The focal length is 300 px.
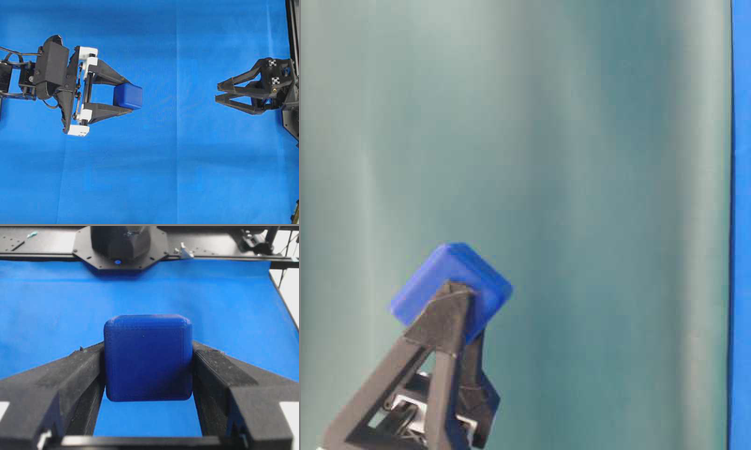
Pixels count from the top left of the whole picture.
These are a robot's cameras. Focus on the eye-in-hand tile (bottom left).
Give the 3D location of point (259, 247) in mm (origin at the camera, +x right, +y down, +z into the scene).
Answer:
(264, -204, 683)

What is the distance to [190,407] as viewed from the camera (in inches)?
16.20

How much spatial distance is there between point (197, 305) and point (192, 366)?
413 mm

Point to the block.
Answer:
(148, 358)

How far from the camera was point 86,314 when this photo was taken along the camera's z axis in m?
0.52

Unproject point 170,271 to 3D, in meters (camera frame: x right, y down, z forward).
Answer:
(0.053, -0.130, 0.601)

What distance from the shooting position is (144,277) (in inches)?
23.26

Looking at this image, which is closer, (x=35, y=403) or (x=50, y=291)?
(x=35, y=403)

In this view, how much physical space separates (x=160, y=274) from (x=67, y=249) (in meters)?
0.22

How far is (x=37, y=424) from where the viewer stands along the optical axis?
0.09 metres

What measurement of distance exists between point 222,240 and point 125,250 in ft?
0.86

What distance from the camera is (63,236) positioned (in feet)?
2.26

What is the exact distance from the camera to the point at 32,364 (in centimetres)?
44.8

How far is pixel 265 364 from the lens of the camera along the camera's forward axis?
1.527 ft

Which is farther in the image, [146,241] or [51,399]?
[146,241]

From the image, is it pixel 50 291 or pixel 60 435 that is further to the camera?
pixel 50 291

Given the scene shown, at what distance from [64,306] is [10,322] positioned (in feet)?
0.31

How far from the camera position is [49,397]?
9.1cm
